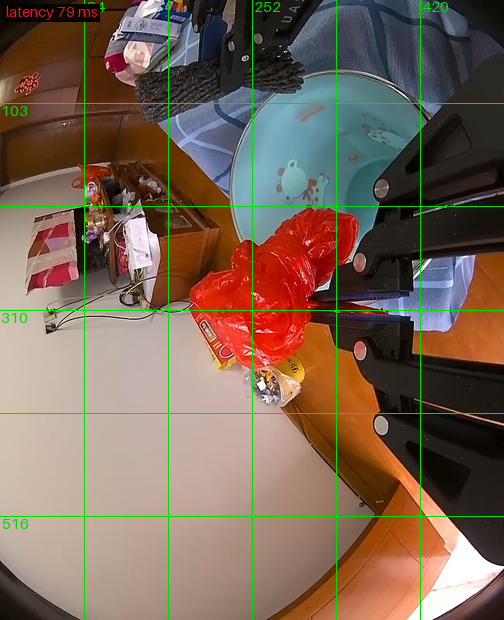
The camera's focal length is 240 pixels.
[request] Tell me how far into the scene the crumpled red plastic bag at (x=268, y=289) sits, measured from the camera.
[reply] 90 mm
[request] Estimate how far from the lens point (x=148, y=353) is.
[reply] 1154 mm
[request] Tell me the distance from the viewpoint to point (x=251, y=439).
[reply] 1032 mm
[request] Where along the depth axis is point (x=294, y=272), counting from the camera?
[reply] 99 mm
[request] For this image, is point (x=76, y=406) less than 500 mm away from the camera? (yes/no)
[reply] no
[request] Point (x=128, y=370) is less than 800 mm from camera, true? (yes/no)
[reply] no
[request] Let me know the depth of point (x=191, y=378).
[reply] 1151 mm
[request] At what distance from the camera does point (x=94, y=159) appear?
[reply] 2594 mm
